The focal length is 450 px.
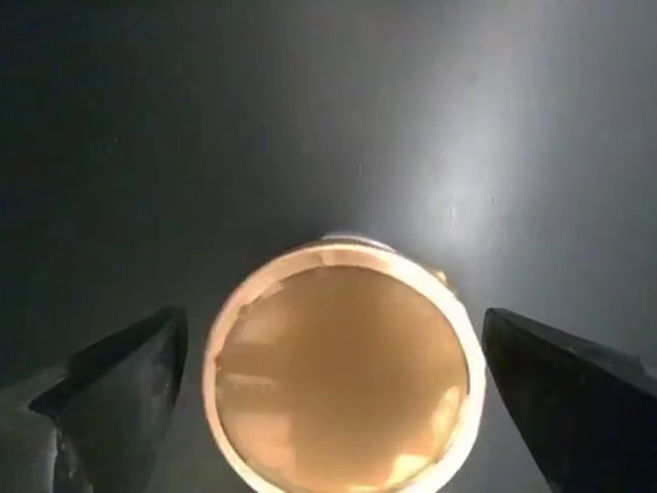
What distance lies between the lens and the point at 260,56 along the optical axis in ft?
0.65

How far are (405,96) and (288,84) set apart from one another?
2.05 inches

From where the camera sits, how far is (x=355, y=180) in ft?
0.65

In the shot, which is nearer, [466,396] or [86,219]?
[466,396]

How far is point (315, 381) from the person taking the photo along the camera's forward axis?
0.10 metres

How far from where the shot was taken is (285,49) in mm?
199

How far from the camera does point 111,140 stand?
0.20m

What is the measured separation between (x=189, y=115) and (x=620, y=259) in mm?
198

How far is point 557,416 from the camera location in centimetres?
8.3

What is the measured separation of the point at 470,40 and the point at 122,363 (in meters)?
0.19

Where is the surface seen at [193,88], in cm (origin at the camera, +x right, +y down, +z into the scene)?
(-6.2, -7.2, 19.9)

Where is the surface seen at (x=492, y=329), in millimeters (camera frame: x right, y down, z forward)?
(37, 19, 104)

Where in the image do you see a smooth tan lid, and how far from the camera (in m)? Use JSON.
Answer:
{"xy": [340, 363], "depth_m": 0.095}

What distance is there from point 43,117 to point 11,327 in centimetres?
10.2

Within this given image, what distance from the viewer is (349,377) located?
0.10 metres

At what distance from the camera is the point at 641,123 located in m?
0.20

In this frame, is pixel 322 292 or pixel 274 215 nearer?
pixel 322 292
